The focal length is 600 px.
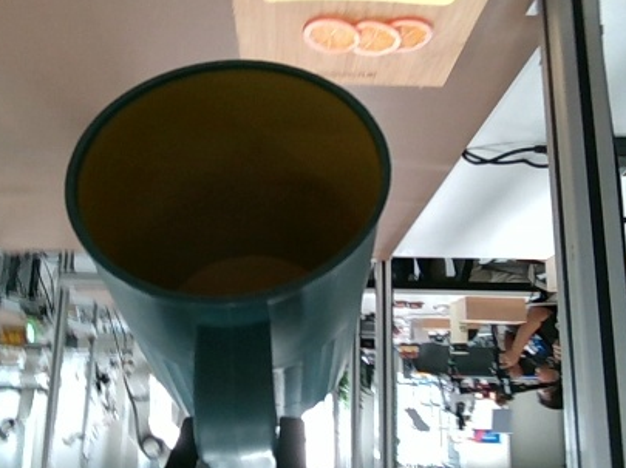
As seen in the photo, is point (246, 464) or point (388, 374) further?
point (388, 374)

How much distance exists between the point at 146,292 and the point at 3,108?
0.826m

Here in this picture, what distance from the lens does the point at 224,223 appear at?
0.672 feet

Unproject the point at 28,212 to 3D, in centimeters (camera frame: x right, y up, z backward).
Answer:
(-64.7, 4.9, -132.7)

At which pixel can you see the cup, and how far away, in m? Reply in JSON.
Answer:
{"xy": [229, 226], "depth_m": 0.206}

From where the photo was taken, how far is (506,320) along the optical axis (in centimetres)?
250.3

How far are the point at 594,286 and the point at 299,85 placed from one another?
15.27 inches

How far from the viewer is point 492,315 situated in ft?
8.188

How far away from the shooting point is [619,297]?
0.474m

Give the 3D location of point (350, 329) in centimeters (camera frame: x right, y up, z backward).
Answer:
(1.0, -2.5, -15.9)

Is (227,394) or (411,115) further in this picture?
(411,115)

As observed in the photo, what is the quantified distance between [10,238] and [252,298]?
5.352ft

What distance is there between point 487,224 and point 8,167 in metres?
1.022

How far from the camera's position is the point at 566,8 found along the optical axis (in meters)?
0.543

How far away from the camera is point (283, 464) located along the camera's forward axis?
0.435ft

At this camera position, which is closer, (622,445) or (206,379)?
(206,379)

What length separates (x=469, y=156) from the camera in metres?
0.986

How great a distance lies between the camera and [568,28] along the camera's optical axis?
53.7cm
